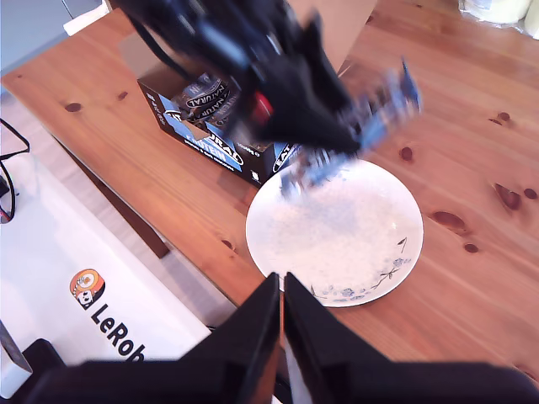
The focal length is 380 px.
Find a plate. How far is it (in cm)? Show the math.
Location: (349, 236)
Endpoints: (248, 244), (422, 225)
Size in the image = √((422 − 248)² + (244 − 225)²) = 175 px
Real size ≈ 19.0 cm
Distance from the camera = focal length × real size / size in the image = 380 × 19.0 / 175 = 41.3 cm
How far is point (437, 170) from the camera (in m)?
0.495
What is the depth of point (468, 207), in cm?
46.0
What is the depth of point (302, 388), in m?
0.092
